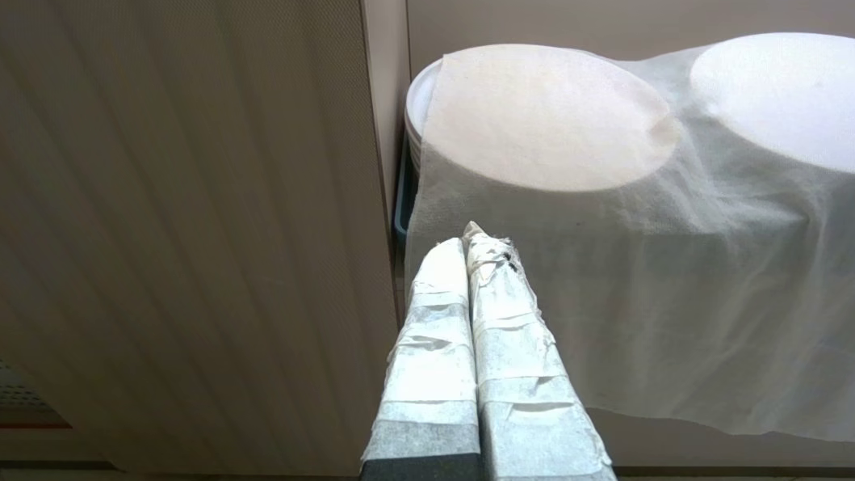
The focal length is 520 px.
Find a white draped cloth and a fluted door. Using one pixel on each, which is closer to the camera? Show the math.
White draped cloth: at (712, 310), depth ≈ 44.7 cm
Fluted door: at (147, 229), depth ≈ 39.1 cm
Comparison: 39.1 < 44.7
Closer to the camera: fluted door
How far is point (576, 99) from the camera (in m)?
0.462
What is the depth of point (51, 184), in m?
0.362
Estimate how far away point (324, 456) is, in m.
0.657
